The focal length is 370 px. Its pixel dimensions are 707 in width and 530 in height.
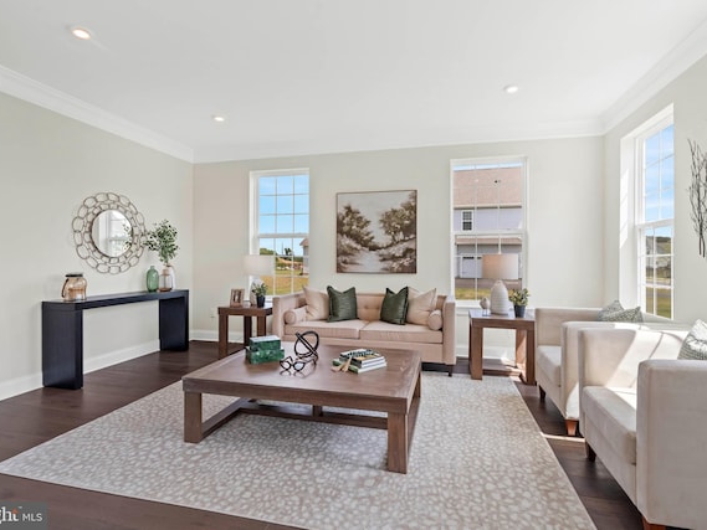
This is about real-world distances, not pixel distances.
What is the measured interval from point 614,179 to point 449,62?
7.63 ft

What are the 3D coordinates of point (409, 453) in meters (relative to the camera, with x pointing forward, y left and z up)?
(2.21, -0.34, -1.14)

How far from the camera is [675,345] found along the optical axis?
6.81 feet

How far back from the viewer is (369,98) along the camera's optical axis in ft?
11.9

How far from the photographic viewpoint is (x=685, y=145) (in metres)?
2.71

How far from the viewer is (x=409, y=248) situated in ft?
15.2

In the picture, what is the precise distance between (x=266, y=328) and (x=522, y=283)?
3.18 m

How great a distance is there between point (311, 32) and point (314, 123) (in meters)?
1.74

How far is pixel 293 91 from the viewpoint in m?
3.47

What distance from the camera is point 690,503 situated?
1432mm

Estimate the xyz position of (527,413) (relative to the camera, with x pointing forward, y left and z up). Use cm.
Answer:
(280, -134, -114)

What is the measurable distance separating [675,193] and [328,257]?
3.56 meters

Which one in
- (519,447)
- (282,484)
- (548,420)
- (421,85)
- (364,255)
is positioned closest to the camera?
(282,484)

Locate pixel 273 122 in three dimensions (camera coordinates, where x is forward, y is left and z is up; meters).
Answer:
(4.26, 0.91, 1.65)

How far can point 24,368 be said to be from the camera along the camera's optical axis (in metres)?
3.30

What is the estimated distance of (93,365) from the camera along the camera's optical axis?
3923 millimetres

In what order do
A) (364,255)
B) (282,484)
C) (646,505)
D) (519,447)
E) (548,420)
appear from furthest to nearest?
(364,255)
(548,420)
(519,447)
(282,484)
(646,505)

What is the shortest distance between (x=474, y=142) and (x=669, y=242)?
2220mm

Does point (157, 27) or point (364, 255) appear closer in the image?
point (157, 27)

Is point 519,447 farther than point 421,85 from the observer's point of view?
No

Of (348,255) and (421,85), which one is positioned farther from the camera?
(348,255)

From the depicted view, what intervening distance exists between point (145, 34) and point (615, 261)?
4.66 m

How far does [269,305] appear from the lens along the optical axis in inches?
185
